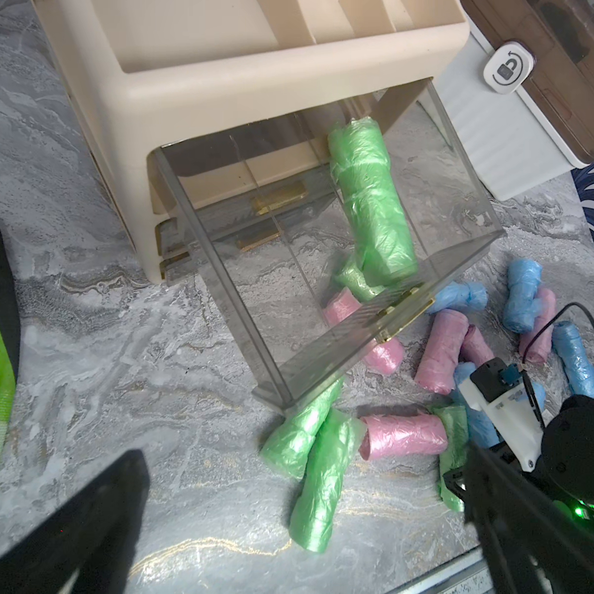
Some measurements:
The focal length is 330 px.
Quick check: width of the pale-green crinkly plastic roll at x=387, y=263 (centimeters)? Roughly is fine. 4 cm
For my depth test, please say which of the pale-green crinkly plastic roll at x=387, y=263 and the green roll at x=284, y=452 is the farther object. the green roll
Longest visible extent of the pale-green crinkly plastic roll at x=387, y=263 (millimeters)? 104 mm
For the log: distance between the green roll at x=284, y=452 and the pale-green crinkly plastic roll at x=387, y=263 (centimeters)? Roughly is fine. 21 cm
